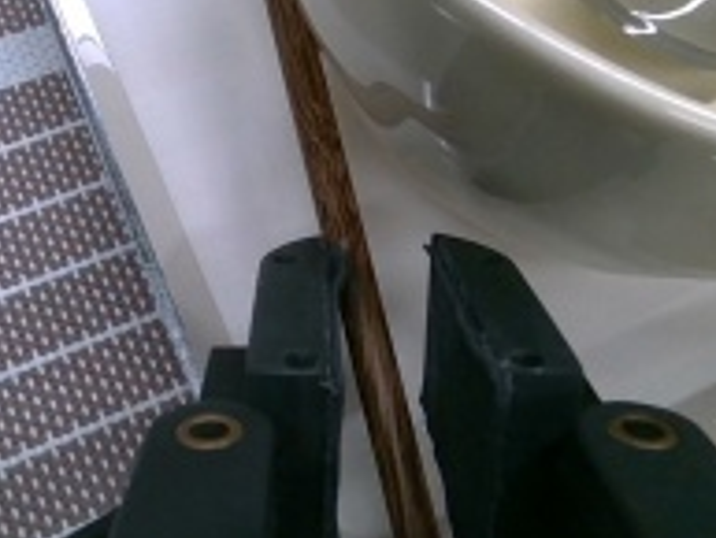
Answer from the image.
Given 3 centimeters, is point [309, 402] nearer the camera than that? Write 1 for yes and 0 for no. 0
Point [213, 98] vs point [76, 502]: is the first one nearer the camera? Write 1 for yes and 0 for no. 0
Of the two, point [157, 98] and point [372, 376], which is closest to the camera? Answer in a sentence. Point [372, 376] is nearer the lens.
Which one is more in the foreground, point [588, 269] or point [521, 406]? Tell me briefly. Point [521, 406].
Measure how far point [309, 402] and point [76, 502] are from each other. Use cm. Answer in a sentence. They're about 5.5 centimeters apart.
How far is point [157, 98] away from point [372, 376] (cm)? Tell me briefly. Around 7.3 centimeters, point to point.
